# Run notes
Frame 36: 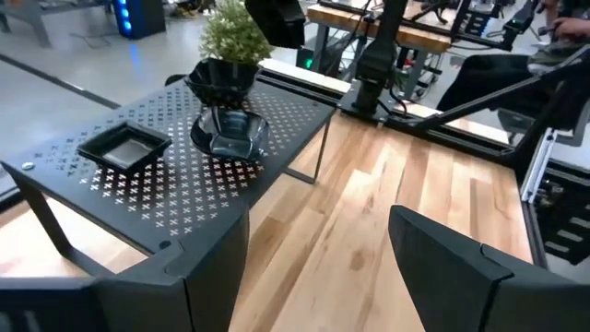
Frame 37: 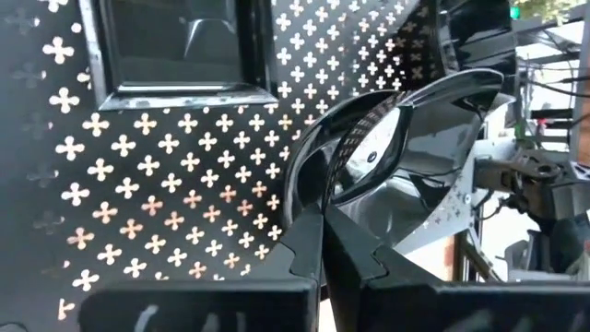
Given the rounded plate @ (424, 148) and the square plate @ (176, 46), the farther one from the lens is the rounded plate.
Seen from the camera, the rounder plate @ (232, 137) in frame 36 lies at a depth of 32 centimeters.
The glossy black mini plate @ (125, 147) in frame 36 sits 31 centimeters from the camera.
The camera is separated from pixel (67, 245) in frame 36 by 39 centimeters.
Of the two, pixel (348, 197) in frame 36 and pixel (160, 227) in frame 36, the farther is pixel (348, 197) in frame 36.
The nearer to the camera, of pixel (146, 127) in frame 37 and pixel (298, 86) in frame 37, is pixel (146, 127) in frame 37.
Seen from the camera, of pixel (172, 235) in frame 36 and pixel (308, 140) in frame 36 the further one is pixel (308, 140) in frame 36.
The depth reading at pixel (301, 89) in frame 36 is 83 centimeters.
